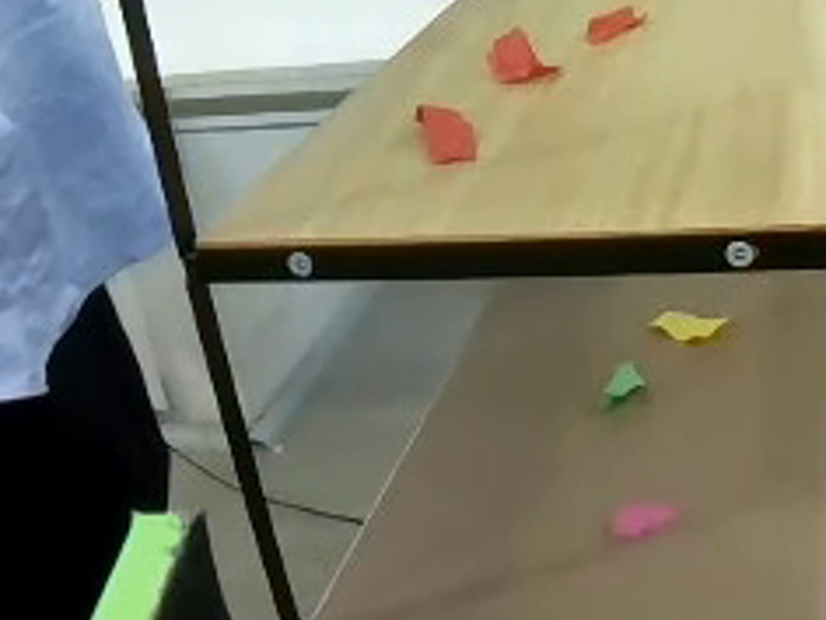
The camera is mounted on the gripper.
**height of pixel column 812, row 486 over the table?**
0.000 metres.

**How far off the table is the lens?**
0.302 metres.

